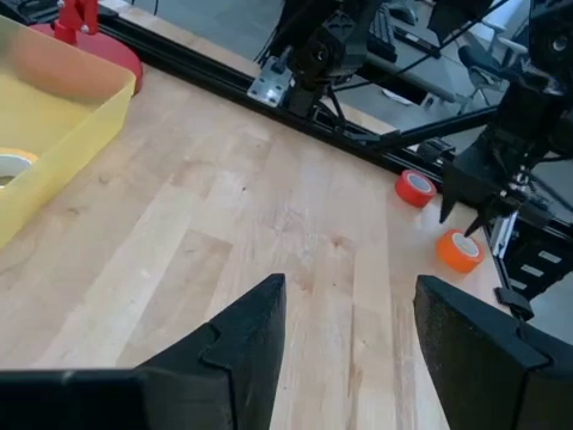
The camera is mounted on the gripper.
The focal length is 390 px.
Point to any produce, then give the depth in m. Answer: I can't find the produce in this picture.
How far away does the point at <515, 97> sit from the point where this was shot? Measure in m. No need to be exact. Answer in a sentence. Answer: In camera coordinates, the point at <515, 97> has a depth of 0.41 metres.
Where in the image can you see a red roll? Answer: <416, 189>
Tell me the distance between the camera and the point at <509, 169>. Measure in m. No need to be exact. Answer in a sentence. Answer: The camera is separated from the point at <509, 169> by 0.43 metres.
